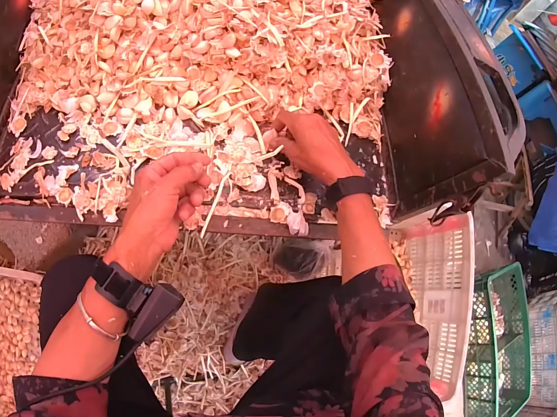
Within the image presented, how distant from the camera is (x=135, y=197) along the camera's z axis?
29.5 centimetres

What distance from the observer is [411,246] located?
869mm

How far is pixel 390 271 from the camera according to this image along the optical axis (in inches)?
12.89

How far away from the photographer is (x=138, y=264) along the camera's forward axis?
0.281 m

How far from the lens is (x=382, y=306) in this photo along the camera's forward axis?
1.003ft

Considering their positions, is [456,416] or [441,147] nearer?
[441,147]

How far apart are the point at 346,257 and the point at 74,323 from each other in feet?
0.998

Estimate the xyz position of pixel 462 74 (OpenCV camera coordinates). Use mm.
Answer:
(245, -181, 336)

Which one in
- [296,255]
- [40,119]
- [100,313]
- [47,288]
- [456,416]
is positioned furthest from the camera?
[456,416]

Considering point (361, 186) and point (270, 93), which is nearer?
point (361, 186)

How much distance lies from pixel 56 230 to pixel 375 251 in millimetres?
561

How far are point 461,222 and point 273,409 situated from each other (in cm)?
63.2

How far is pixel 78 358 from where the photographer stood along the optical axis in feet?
0.747

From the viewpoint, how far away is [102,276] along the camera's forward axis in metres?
0.261

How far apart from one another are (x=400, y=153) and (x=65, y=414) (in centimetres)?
55.7

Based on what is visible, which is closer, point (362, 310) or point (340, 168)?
point (362, 310)

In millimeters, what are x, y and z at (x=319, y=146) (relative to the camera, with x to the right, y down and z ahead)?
(51, -76, 374)

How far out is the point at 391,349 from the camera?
11.40 inches

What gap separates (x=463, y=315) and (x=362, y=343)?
48.6 centimetres

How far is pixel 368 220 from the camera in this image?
0.351 m

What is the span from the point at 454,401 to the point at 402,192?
0.902m

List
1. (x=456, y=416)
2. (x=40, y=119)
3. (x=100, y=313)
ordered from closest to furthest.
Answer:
(x=100, y=313) < (x=40, y=119) < (x=456, y=416)

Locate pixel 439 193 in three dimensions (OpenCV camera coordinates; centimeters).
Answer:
(21.8, -2.5, 38.6)
